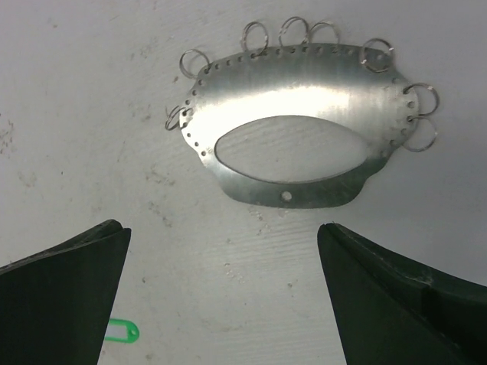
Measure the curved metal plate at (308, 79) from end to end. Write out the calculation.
Physical size ≈ 17.3 cm
Opposite edges: (181, 125), (415, 125)
Size in pixels = 415 - 181 = 234 px
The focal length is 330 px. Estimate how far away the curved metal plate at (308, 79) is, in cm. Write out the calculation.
Distance from the camera = focal length · physical size / size in pixels = 330 · 17.3 / 234 = 24.4 cm
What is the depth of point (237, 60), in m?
0.253
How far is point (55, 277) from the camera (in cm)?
8.6
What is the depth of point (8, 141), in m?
0.341
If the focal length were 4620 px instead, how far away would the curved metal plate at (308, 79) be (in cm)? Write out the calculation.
Distance from the camera = focal length · physical size / size in pixels = 4620 · 17.3 / 234 = 341.6 cm
